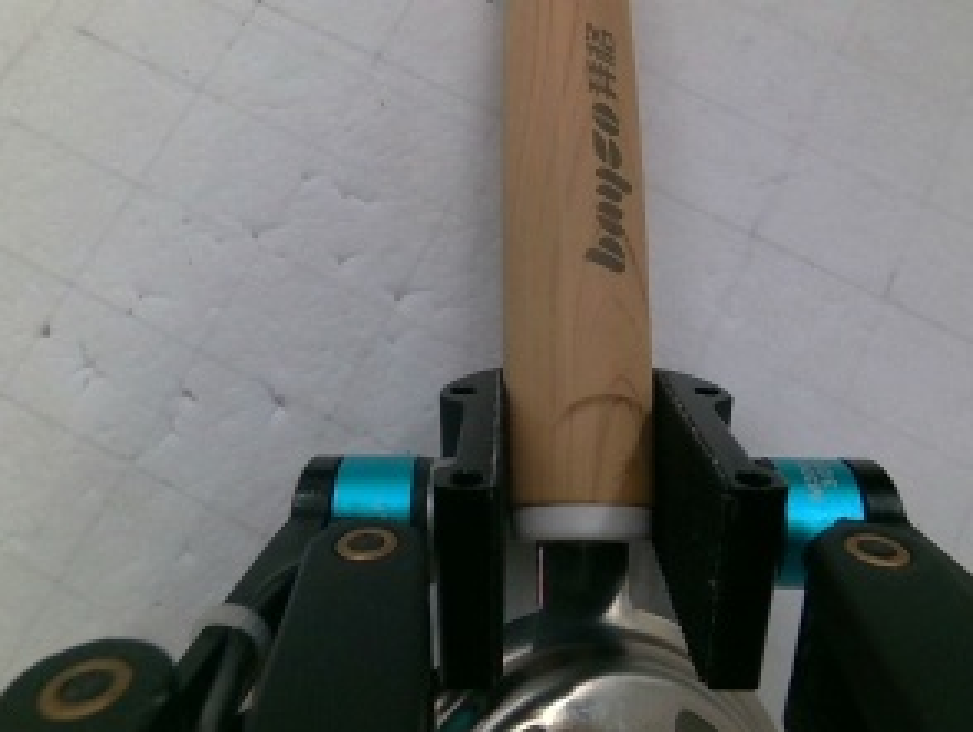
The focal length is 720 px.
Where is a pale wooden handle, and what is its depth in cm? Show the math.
Pixel: (574, 203)
Edges: (508, 253), (643, 253)
Size in the image = 643 - 508 = 135 px
Real size ≈ 1.7 cm
Depth = focal length · real size / size in the image = 720 · 1.7 / 135 = 9.1 cm
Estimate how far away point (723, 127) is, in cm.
12.3
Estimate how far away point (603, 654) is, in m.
0.082
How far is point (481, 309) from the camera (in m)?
0.115
